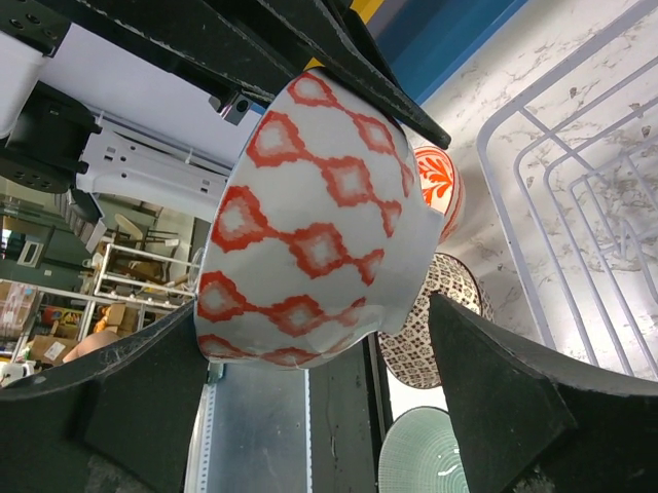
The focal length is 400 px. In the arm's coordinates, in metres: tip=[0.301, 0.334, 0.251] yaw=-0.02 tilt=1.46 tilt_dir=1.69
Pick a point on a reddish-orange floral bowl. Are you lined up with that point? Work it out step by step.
Reddish-orange floral bowl: at (442, 184)
Going straight down, the gripper lands at: (598, 382)
Offset right in the picture ≈ -0.062 m
Offset up in the picture ≈ 0.192 m
Picture right, in the arm's axes = (cos(yaw), sin(yaw)) = (cos(-0.02), sin(-0.02)) = (1.000, -0.020)
Picture up, in the arm's axes = (-sin(yaw), cos(yaw)) = (0.020, 1.000)
Move = offset right × picture right + offset up × picture up = -0.062 × (1.000, -0.020) + 0.192 × (0.020, 1.000) = (-0.058, 0.193) m
Target = tip + move = (0.301, 0.334) + (-0.058, 0.193) = (0.243, 0.527) m
Length of the move = √((-0.058)² + 0.193²) = 0.202 m
Lined up (within 0.02 m)? 0.202 ≥ 0.02, so no
